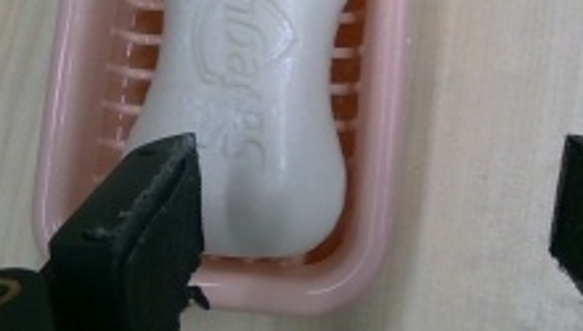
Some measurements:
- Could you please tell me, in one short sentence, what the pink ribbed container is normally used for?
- It is normally used to hold a bar of soap and let it drain.
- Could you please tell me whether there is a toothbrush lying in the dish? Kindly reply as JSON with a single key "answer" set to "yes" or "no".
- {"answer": "no"}
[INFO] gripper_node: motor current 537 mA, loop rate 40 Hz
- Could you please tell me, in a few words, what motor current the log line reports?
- 537 mA
- what is distance of the pink ribbed plastic dish located at (67, 149) to the camera
Give it in centimeters. Answer in JSON.
- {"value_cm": 14.3}
- Is pixel (237, 258) or is pixel (19, 295) the farther one from the camera? Answer in JSON.
- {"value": "pixel (237, 258)"}
- So how far is pixel (568, 297) from the pink ribbed plastic dish located at (67, 149)? Give it in centimeters. Answer in JSON.
- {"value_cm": 13.9}
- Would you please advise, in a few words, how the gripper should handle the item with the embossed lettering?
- Grip the narrow middle gently.
